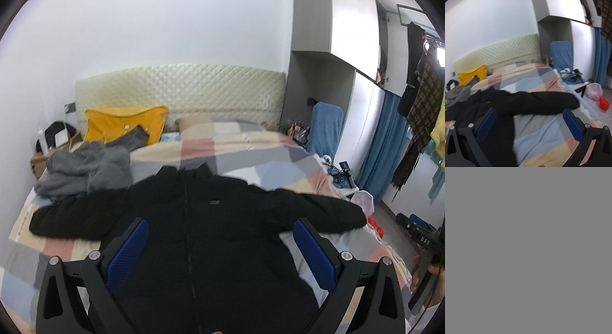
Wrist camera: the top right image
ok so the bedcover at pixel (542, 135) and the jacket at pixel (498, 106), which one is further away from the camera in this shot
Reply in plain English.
The jacket.
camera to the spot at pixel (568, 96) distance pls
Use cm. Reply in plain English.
Around 44.2cm.
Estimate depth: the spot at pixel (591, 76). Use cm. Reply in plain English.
Approximately 138.7cm.
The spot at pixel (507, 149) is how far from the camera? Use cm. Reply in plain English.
Roughly 24.6cm from the viewpoint.
